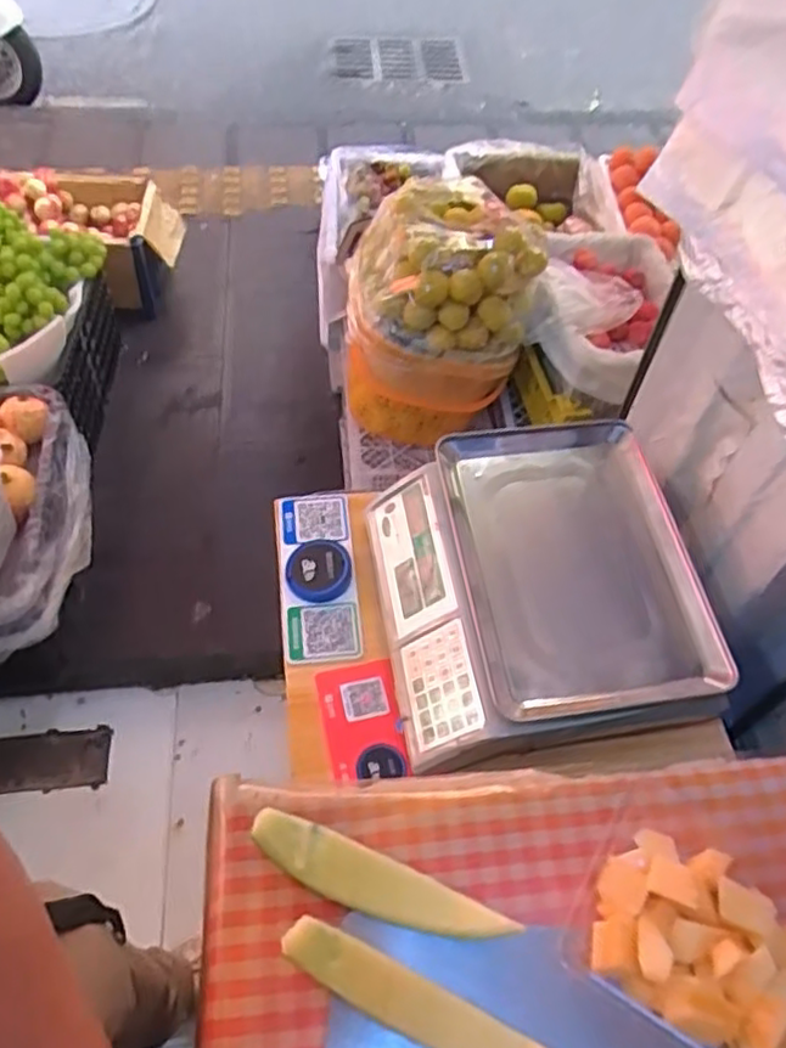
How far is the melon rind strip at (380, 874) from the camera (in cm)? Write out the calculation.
Opposite edges: (259, 811), (513, 933)
True size ~ 20.5 cm
Apparent size = sqrt((513 - 259)**2 + (933 - 811)**2) = 282 px
Focal length ~ 770 px
Depth = focal length * true size / apparent size = 770 * 20.5 / 282 = 56.0 cm
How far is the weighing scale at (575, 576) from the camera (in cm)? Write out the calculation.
Opposite edges: (383, 620), (690, 557)
True size ~ 33.6 cm
Apparent size = sqrt((690 - 383)**2 + (620 - 557)**2) = 313 px
Depth = focal length * true size / apparent size = 770 * 33.6 / 313 = 82.7 cm
